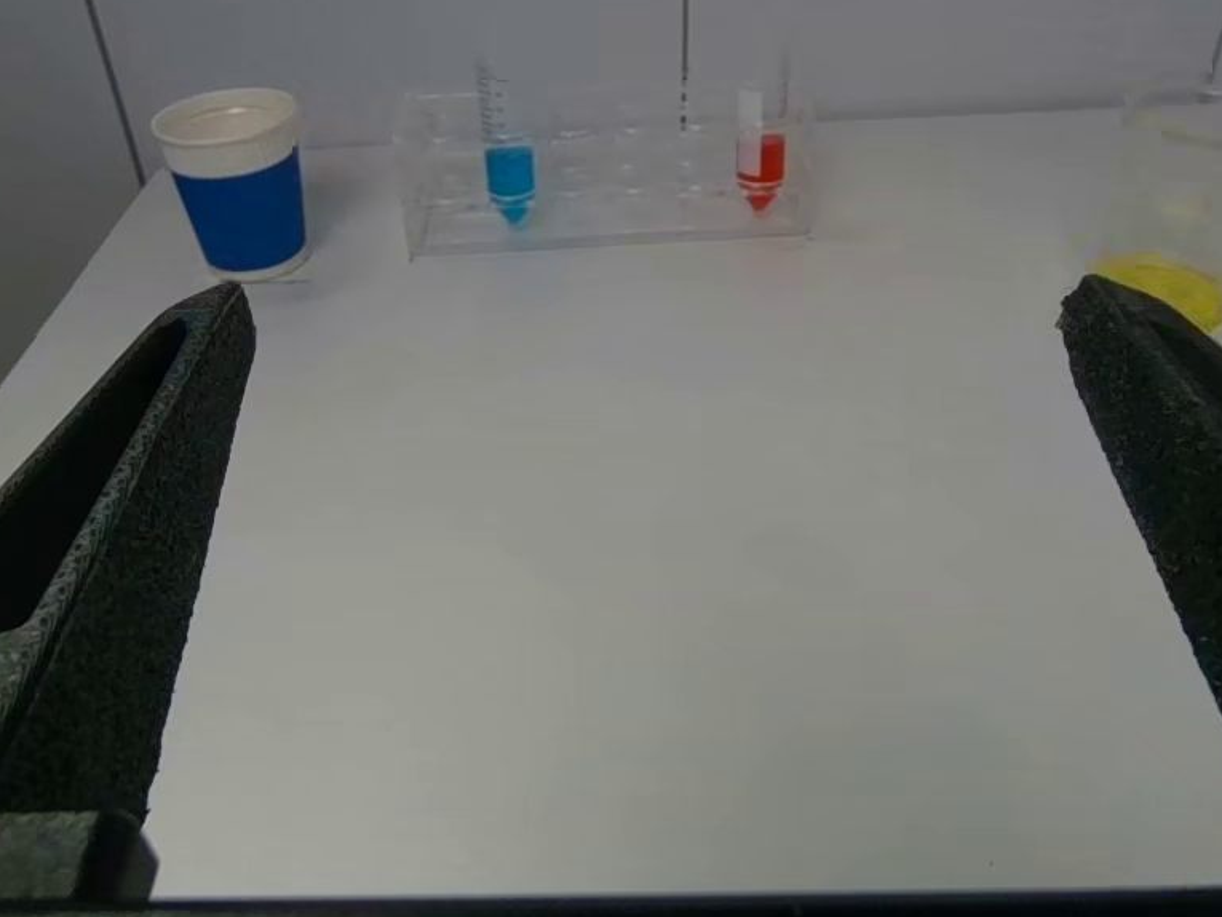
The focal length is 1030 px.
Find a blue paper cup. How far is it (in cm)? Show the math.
Pixel: (226, 130)
Edge pixels: (179, 190), (300, 180)
Size in the image = sqrt((300 - 179)**2 + (190 - 180)**2) = 121 px
Physical size ~ 6.5 cm
Depth = focal length * physical size / size in the image = 1030 * 6.5 / 121 = 55.3 cm
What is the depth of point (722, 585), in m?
0.398
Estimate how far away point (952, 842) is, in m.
0.309
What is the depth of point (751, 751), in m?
0.338
